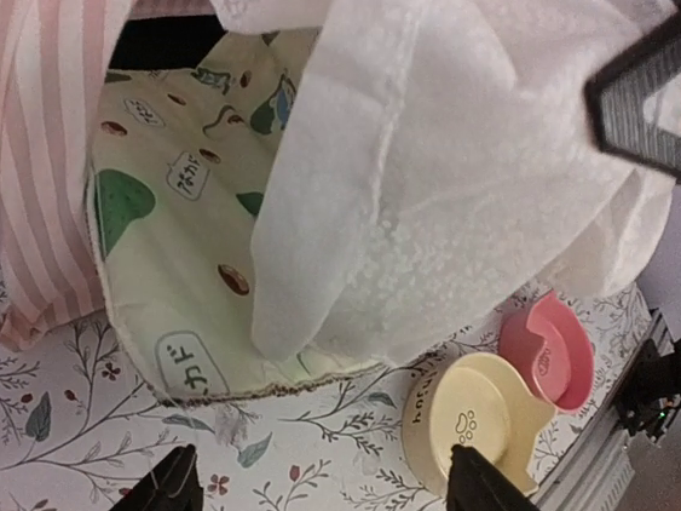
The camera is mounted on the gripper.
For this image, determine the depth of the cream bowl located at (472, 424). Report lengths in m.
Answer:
~0.329m
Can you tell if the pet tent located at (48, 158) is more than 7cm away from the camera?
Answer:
yes
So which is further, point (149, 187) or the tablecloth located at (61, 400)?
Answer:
the tablecloth located at (61, 400)
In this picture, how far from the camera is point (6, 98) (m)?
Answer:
~0.100m
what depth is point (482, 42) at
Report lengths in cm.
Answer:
~7.1cm
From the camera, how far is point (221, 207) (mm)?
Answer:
~218mm
